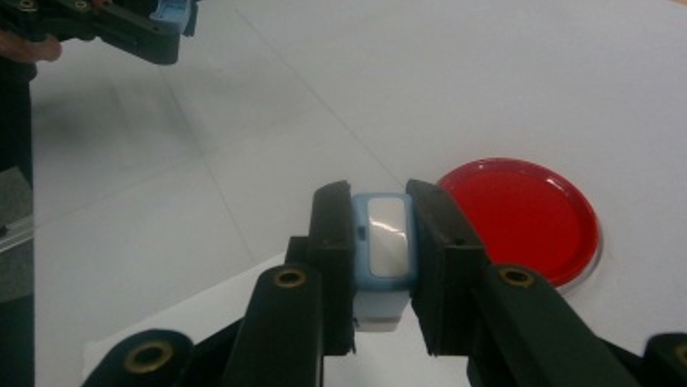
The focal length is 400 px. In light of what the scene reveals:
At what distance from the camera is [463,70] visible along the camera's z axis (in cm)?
29.3

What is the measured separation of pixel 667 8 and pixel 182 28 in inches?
14.43

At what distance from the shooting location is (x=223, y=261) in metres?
0.207

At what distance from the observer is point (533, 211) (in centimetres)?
19.0

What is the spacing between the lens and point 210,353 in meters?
0.065

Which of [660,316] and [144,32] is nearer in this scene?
[660,316]

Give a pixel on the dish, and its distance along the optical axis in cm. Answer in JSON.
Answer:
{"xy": [522, 221], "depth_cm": 18.7}

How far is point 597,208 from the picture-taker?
0.202 meters

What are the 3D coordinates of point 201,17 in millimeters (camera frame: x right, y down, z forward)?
(-143, -177, 397)

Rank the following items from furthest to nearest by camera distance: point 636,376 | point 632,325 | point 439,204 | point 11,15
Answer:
point 11,15
point 632,325
point 439,204
point 636,376

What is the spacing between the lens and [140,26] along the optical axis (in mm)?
204

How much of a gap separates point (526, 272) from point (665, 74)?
27.9 centimetres

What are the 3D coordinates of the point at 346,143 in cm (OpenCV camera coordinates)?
(0.2, -3.2, 25.5)

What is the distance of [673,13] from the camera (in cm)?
31.2

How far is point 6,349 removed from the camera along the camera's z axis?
0.264m

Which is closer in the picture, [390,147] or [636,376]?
[636,376]

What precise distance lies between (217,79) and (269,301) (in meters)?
0.293

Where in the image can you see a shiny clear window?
(382, 252)

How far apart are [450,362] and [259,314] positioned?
0.125m
